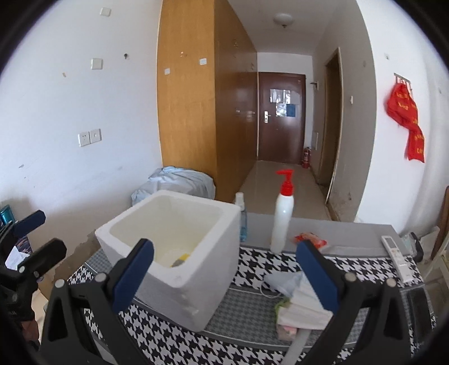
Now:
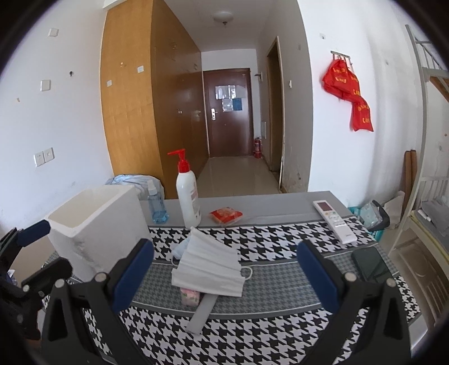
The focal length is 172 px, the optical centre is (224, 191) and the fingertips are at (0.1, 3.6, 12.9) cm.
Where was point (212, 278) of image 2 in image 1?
[313, 315]
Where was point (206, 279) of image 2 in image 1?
[308, 316]
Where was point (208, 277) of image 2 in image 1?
[310, 314]
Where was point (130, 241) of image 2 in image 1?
[226, 272]
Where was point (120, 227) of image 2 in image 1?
[222, 258]
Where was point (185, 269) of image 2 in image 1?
[296, 309]
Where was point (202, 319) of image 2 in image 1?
[296, 353]
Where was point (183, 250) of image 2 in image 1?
[293, 286]
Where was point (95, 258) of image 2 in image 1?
[195, 303]
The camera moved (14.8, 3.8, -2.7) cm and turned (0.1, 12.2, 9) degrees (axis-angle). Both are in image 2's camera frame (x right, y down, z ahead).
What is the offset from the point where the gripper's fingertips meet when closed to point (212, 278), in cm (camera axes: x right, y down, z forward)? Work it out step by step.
Same point in image 1: (313, 315)
Lens distortion: too large to triangulate
Estimated depth ≈ 25.0 cm
Right of the camera ≈ -2.0 cm
Down from the camera ≈ 13.9 cm
Offset = (right, down, depth) − fingertips = (-2.0, 13.9, 25.0) − (0.1, 3.6, 12.9) = (-2.1, 10.3, 12.1) cm
If I closed now, would that point be between the fingertips? no
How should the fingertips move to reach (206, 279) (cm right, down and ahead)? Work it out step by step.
Same point in image 1: (308, 316)
Lens distortion: too large to triangulate
Estimated depth ≈ 24.6 cm
Right of the camera ≈ -3.0 cm
Down from the camera ≈ 14.0 cm
Offset = (right, down, depth) − fingertips = (-3.0, 14.0, 24.6) − (0.1, 3.6, 12.9) = (-3.1, 10.4, 11.7) cm
If I closed now, would that point be between the fingertips? no
